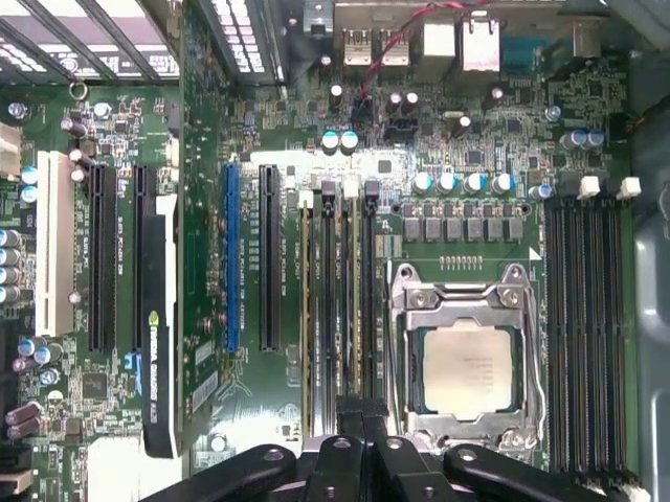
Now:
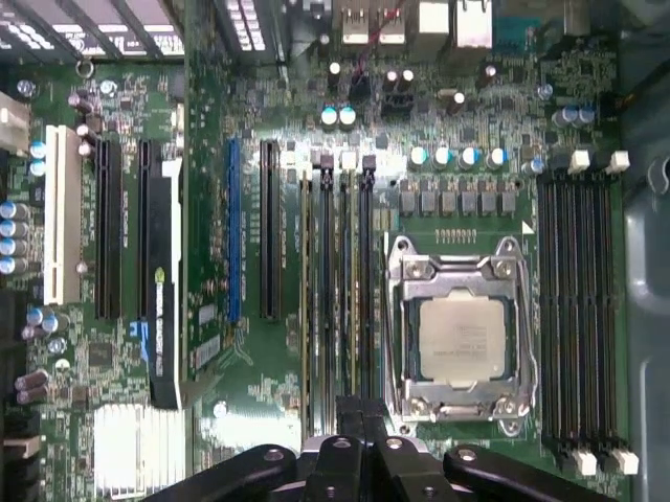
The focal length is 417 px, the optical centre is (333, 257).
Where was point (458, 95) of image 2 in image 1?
[463, 119]
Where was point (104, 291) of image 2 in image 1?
[98, 323]
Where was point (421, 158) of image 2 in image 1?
[425, 183]
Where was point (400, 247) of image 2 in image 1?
[403, 274]
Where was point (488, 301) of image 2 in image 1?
[494, 331]
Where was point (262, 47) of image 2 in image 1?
[261, 69]
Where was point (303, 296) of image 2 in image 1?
[303, 327]
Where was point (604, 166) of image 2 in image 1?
[614, 193]
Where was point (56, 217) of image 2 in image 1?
[47, 246]
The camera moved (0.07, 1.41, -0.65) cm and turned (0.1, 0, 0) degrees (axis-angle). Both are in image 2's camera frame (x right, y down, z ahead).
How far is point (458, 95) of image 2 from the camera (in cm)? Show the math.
Match in image 1: (463, 119)
Lens distortion: small
With the camera's turn undone = (463, 119) rotated by (-0.1, 0, 0) degrees = (463, 120)
Parallax in y = 120 - 95 = 25 px
Pixels from centre = 120 - 257 = -137 px
Depth = (focal length * move down - pixels from centre * move ahead) / parallax = (417 * 1.41 - (-137) * (-0.65)) / 25 = (587.97 - 89.05) / 25 = 498.92 / 25 = 20.0 cm
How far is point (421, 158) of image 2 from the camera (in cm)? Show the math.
Match in image 1: (425, 183)
Lens distortion: small
With the camera's turn undone = (425, 183) rotated by (-0.1, 0, 0) degrees = (425, 184)
Parallax in y = 184 - 158 = 26 px
Pixels from centre = 184 - 257 = -73 px
Depth = (focal length * move down - pixels from centre * move ahead) / parallax = (417 * 1.41 - (-73) * (-0.65)) / 26 = (587.97 - 47.45) / 26 = 540.52 / 26 = 20.8 cm
